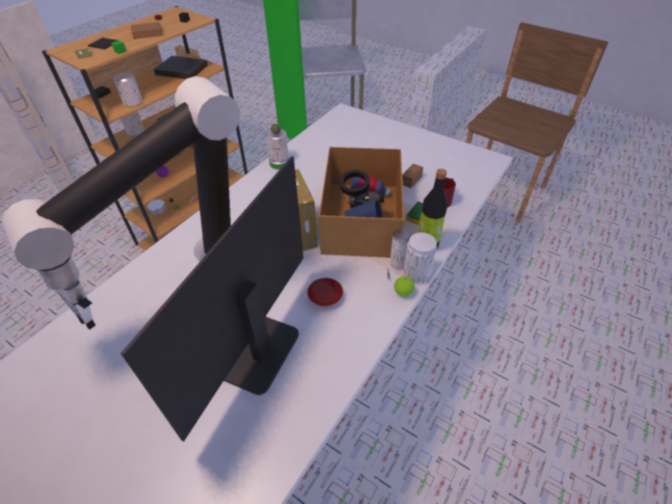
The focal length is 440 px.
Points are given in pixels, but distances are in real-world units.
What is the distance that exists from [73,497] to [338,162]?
1.253 m

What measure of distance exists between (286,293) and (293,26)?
70.09 inches

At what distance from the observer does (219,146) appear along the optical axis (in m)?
1.025

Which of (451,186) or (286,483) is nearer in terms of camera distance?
(286,483)

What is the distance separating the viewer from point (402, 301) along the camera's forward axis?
4.368ft

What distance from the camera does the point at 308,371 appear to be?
117.6cm

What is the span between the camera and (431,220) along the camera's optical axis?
4.484 feet

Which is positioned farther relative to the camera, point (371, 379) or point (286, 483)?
point (371, 379)

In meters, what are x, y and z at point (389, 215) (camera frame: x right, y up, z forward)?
(0.193, 0.132, 1.594)

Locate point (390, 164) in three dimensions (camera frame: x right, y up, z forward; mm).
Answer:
(201, 325, 1636)

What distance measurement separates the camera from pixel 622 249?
229.7 cm

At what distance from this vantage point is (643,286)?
212.6 centimetres

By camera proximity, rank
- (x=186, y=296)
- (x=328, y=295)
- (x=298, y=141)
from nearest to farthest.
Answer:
(x=186, y=296) < (x=328, y=295) < (x=298, y=141)

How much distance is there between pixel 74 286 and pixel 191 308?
1.144 feet

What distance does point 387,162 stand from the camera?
1.632 m

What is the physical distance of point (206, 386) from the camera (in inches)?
39.02

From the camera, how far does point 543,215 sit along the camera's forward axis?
248.7 centimetres

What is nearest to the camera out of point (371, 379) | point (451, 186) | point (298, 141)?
point (451, 186)

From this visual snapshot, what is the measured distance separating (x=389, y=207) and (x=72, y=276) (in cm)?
103.6

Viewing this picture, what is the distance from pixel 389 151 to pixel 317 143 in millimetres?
449

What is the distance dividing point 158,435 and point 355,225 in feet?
2.545

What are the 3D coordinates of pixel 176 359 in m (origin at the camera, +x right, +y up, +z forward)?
(-0.306, -0.207, 0.849)
